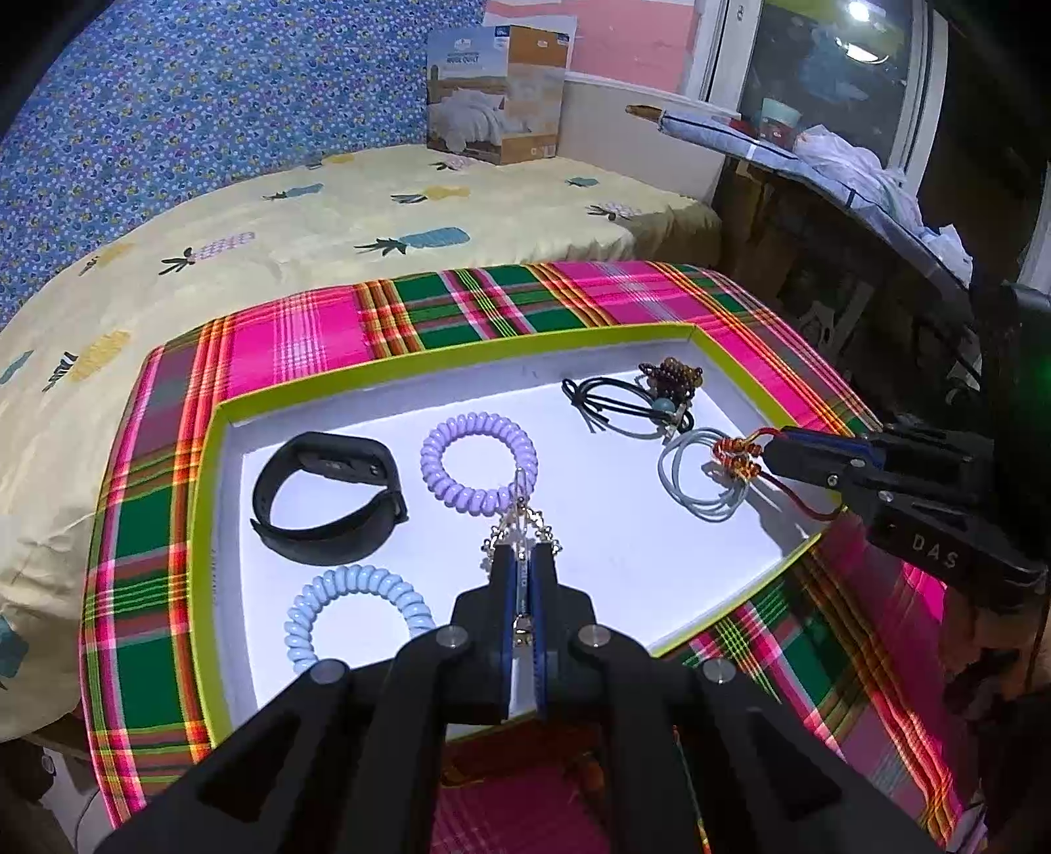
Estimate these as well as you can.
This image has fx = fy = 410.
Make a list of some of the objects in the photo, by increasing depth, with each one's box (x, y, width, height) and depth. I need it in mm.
1. blue spiral hair tie: [284, 564, 152, 110], 130 mm
2. black fitness band: [251, 432, 157, 134], 136 mm
3. purple spiral hair tie: [420, 412, 118, 104], 164 mm
4. black cord bracelet: [562, 376, 132, 63], 218 mm

